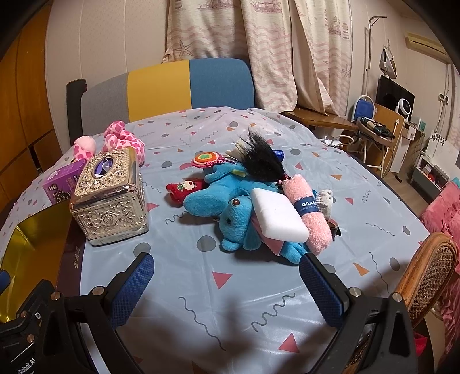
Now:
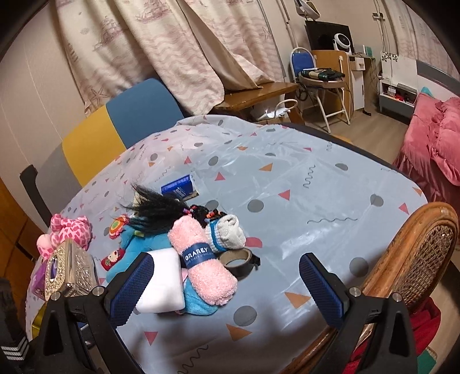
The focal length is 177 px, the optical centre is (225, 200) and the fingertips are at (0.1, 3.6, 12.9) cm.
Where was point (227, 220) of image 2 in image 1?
[328, 193]
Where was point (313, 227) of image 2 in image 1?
[369, 228]
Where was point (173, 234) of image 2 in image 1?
[293, 182]
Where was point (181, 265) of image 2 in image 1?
[295, 209]
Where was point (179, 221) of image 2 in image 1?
[299, 175]
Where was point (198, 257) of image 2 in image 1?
[313, 207]
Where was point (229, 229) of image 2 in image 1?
[328, 200]
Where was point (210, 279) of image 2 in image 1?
[323, 225]
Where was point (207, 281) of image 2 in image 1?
[322, 227]
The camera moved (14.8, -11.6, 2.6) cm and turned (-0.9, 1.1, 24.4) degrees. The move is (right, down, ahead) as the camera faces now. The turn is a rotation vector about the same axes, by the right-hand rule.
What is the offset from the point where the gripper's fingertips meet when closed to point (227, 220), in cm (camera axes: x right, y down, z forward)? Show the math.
In image 1: (328, 193)
Lens distortion: too large to triangulate
Depth by eye ~ 24.6 cm
Right of the camera = (x - centre x) * depth / focal length = (227 - 225) * 24.6 / 177 = 0.3 cm
Down from the camera = (y - centre y) * depth / focal length = (220 - 200) * 24.6 / 177 = 2.8 cm
Offset = (right, down, depth) - fingertips = (0.3, 2.8, 24.6) - (0.1, 3.6, 12.9) = (0.2, -0.8, 11.7) cm
Between the fingers? no
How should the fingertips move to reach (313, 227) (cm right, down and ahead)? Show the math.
In image 1: (369, 228)
Lens distortion: too large to triangulate
Depth by eye ~ 25.0 cm
Right of the camera ~ 13.7 cm
Down from the camera ~ 4.2 cm
Offset = (right, down, depth) - fingertips = (13.7, 4.2, 25.0) - (0.1, 3.6, 12.9) = (13.6, 0.6, 12.1) cm
Between the fingers? no
